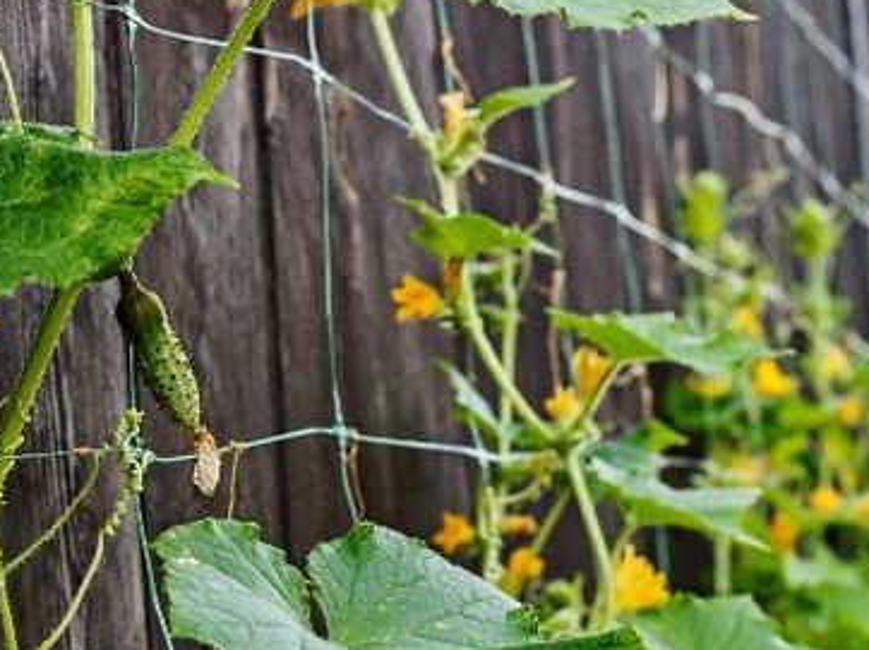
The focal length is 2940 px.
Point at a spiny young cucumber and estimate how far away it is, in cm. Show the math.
Pixel: (159, 353)
Edge pixels: (123, 272), (193, 432)
Size in pixels = √((193 - 123)² + (432 - 272)²) = 175 px
Actual size ≈ 4.6 cm
Depth = focal length · actual size / size in pixels = 2940 · 4.6 / 175 = 77.3 cm
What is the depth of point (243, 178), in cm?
98.7
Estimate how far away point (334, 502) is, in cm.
100.9
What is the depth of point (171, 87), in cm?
94.4
